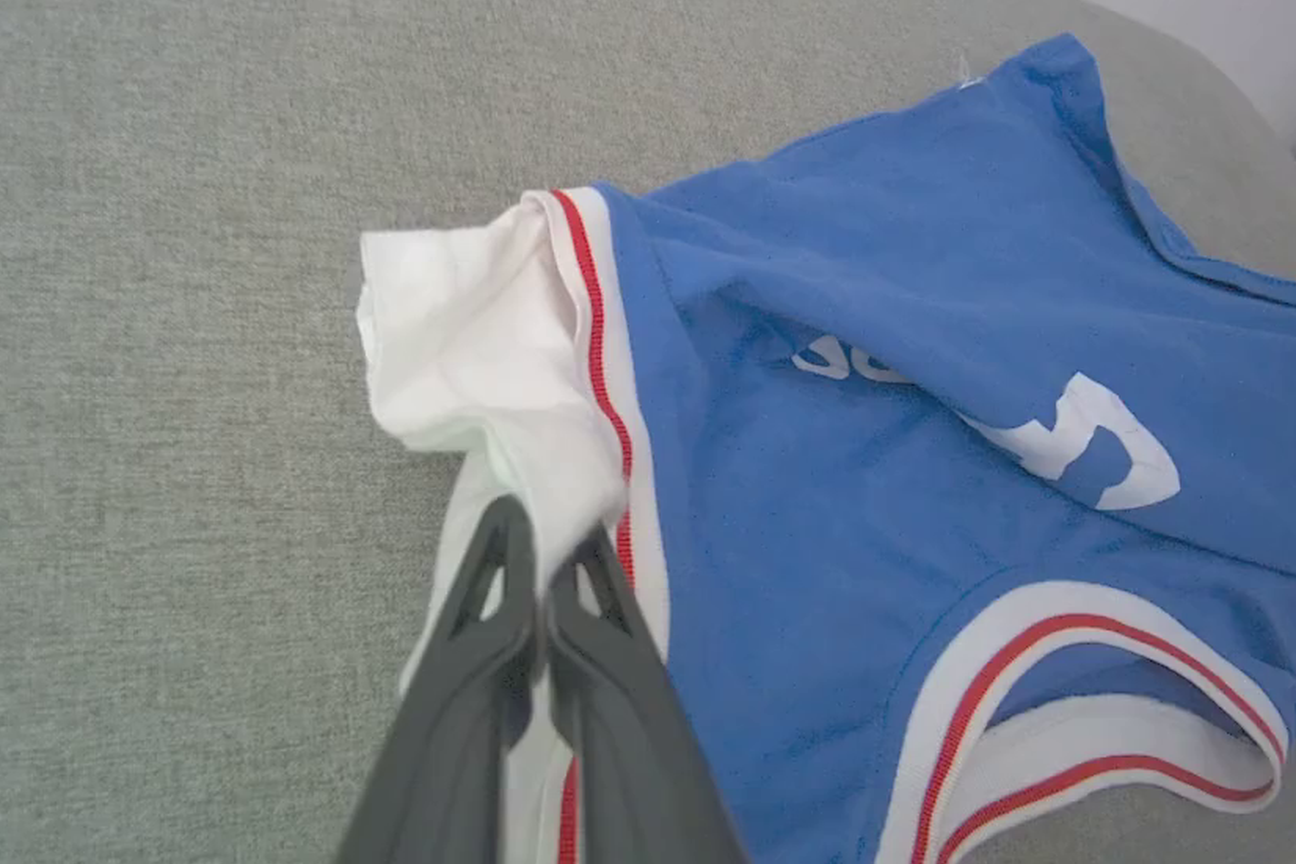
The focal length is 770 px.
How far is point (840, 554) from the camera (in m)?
0.204
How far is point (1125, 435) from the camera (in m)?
0.236
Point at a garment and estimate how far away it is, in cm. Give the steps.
Position in the image: (1001, 461)
Endpoints: (793, 144), (1054, 808)
Apparent span = √((1054 - 793)² + (808 - 144)²) = 713 px
True span ≈ 21.8 cm
Depth = focal length × true span / apparent span = 770 × 21.8 / 713 = 23.5 cm
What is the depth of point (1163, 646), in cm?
22.7
